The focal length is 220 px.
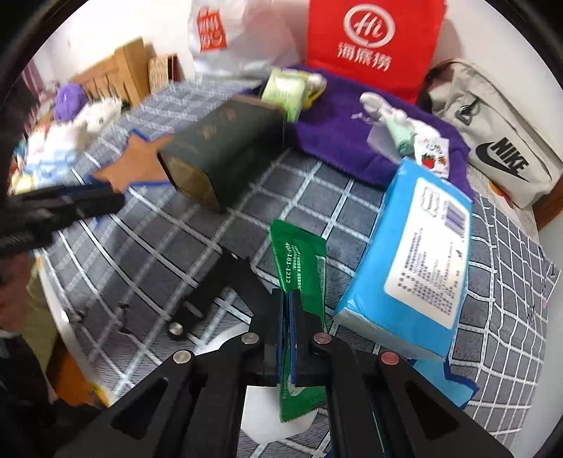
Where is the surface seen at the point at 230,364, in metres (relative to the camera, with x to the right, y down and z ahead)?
(-0.018, 0.041, 0.061)

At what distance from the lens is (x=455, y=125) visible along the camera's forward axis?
0.825 ft

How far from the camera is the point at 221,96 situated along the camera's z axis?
317mm

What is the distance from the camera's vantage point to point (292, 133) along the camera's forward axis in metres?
0.224

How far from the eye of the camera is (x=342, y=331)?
0.159 metres

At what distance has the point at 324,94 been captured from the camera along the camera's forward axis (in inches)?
12.01

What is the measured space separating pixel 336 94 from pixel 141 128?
34.6 centimetres

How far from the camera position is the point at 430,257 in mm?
128

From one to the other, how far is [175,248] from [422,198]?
223 mm

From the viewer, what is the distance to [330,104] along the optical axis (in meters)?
0.293

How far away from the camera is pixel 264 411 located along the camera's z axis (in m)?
0.127

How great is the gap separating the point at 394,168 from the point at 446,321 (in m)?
0.154

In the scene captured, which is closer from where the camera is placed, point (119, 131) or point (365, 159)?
point (365, 159)

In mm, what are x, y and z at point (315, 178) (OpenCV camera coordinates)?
(33, -67, 228)

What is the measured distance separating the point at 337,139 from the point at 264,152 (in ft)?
0.260

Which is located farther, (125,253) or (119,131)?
(119,131)

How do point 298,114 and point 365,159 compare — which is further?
point 298,114

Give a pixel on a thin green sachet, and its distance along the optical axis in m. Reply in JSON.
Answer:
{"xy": [299, 261], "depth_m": 0.136}
